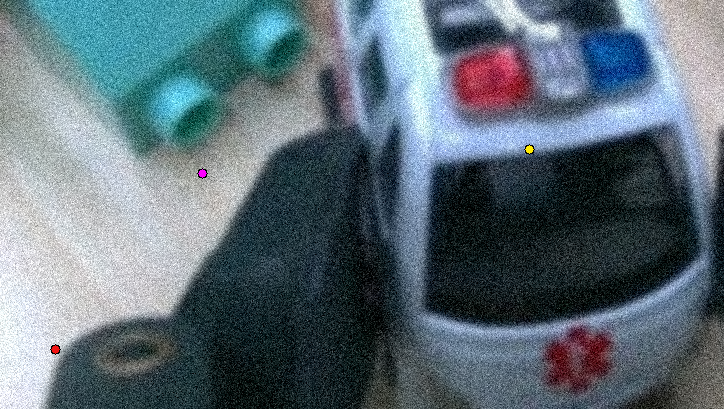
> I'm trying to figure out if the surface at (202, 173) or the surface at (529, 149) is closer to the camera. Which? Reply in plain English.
The surface at (529, 149), it seems.
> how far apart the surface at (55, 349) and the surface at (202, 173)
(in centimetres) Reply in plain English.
About 3 cm, straight-line.
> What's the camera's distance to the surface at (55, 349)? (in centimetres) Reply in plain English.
That's 12 cm.
